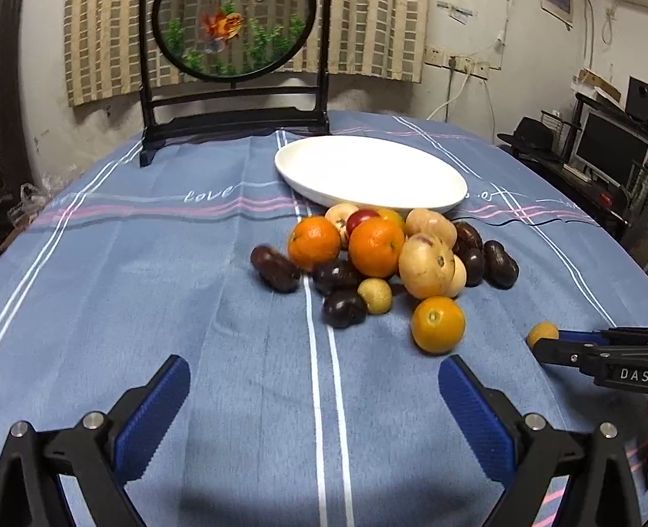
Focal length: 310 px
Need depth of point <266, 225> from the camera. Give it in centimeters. 30 centimeters
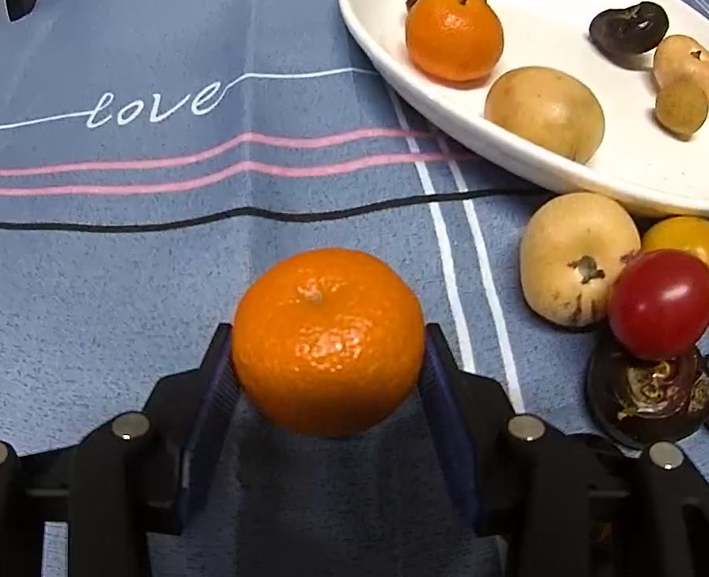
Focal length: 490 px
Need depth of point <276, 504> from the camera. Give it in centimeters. 11 centimeters
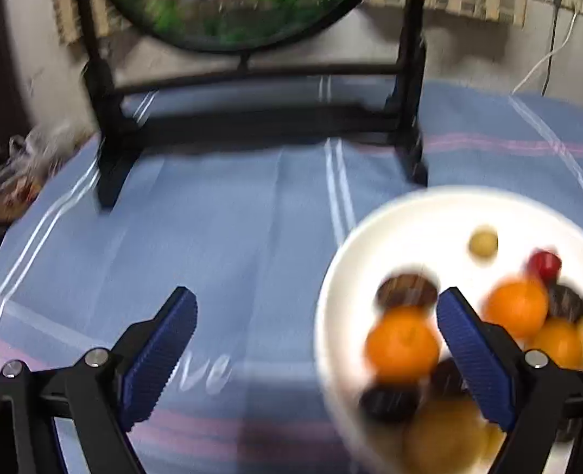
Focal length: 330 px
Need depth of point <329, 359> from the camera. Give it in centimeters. 17 centimeters
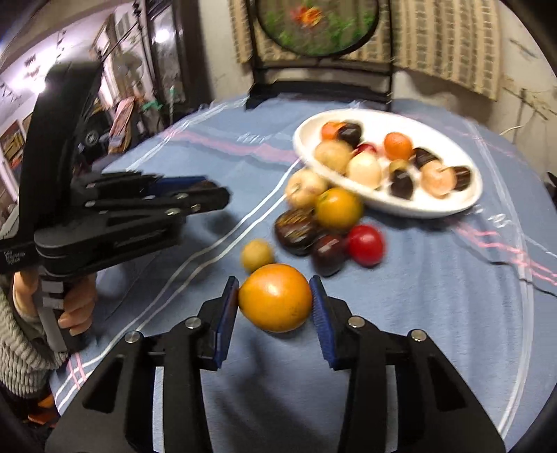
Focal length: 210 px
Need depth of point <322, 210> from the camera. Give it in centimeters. 17 centimeters
